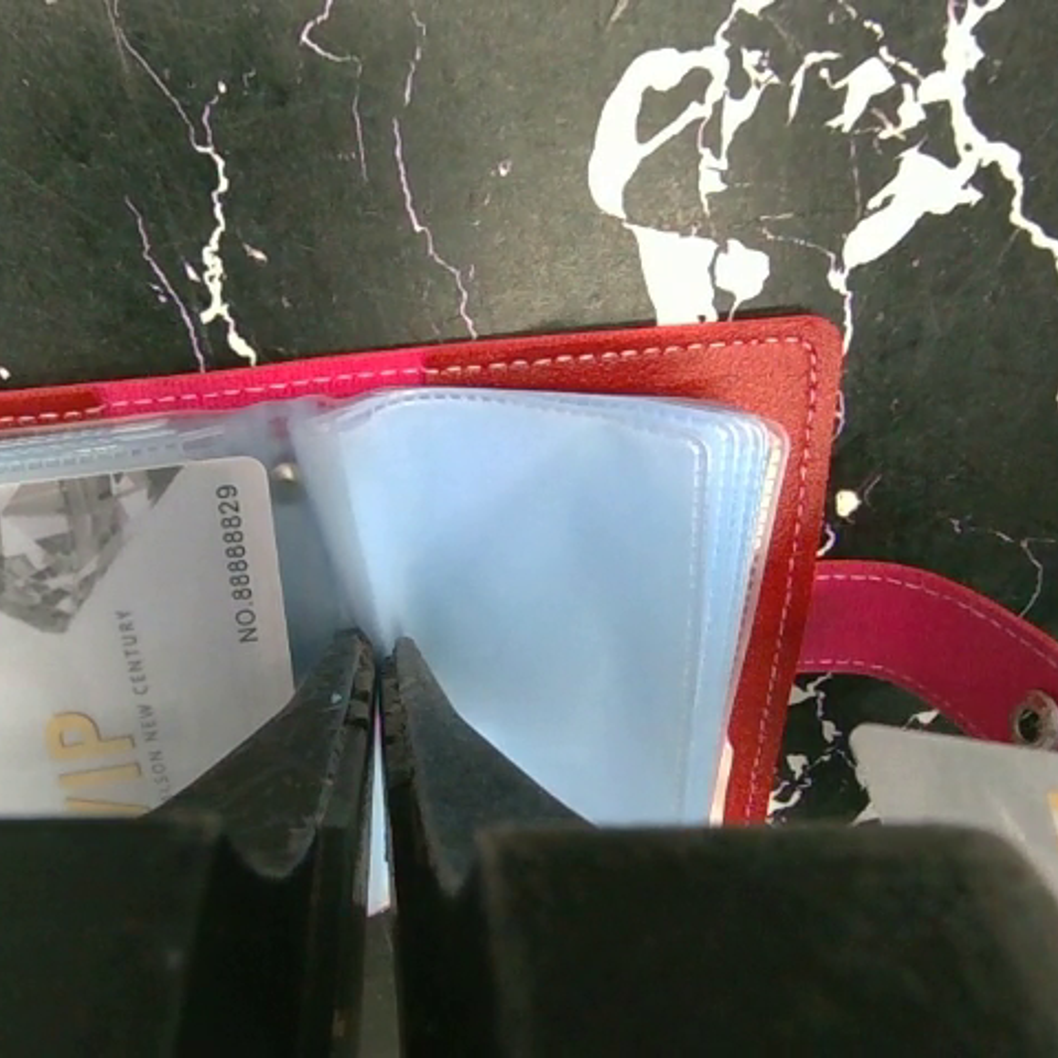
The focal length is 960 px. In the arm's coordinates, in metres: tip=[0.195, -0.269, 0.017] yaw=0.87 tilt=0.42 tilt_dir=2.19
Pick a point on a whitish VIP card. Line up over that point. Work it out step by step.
Whitish VIP card: at (67, 596)
Spot straight below the gripper: (373, 641)
Offset right in the picture ≈ -0.043 m
Offset up in the picture ≈ 0.019 m
Picture right, in the arm's axes = (cos(yaw), sin(yaw)) = (cos(0.87), sin(0.87)) = (0.645, 0.764)
Picture up, in the arm's axes = (-sin(yaw), cos(yaw)) = (-0.764, 0.645)
Move = offset right × picture right + offset up × picture up = -0.043 × (0.645, 0.764) + 0.019 × (-0.764, 0.645) = (-0.042, -0.021) m
New position = tip + move = (0.195, -0.269) + (-0.042, -0.021) = (0.153, -0.290) m
Distance to move = √((-0.042)² + (-0.021)²) = 0.047 m
Lined up already (within 0.02 m)? 0.047 ≥ 0.02, so no
